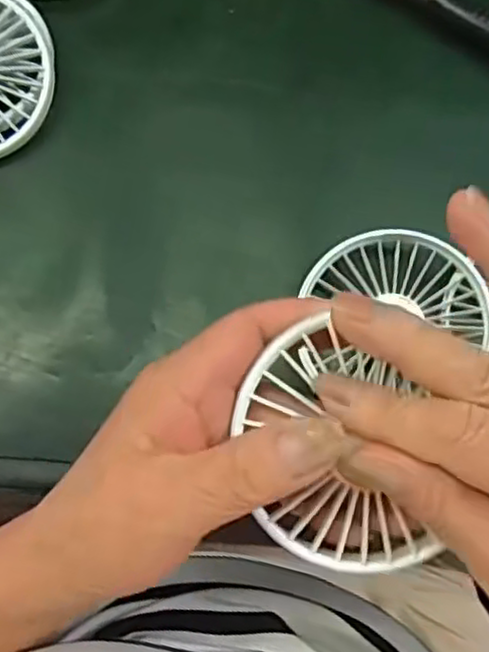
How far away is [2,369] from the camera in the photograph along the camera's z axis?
33.4cm

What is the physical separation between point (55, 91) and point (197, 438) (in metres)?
0.22

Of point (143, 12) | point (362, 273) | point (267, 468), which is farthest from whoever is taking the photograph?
point (143, 12)

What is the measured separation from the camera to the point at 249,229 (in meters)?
0.35

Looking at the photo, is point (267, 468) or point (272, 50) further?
point (272, 50)

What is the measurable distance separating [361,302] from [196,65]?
217mm

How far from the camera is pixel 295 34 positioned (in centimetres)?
37.2

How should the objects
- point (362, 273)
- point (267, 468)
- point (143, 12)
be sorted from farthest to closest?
point (143, 12) → point (362, 273) → point (267, 468)

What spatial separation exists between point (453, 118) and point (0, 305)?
0.25 metres

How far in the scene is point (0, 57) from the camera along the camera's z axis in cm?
34.8

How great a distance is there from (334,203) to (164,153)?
0.297 feet

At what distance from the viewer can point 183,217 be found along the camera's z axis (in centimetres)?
34.3

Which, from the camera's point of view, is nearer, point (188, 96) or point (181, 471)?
point (181, 471)

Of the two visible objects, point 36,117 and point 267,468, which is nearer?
point 267,468

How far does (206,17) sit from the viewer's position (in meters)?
0.38

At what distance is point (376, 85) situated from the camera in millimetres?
363

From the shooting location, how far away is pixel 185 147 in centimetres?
35.4

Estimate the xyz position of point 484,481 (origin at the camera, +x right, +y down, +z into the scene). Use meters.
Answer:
(0.067, 0.043, 0.197)

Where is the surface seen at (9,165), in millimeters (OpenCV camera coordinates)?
(-120, -82, 351)

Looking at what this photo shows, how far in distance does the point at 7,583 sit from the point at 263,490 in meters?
0.10

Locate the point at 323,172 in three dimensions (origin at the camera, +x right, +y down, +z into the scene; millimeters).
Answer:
(41, -79, 361)

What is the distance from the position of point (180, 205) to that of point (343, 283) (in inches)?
3.51

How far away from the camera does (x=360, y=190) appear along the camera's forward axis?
0.36 metres
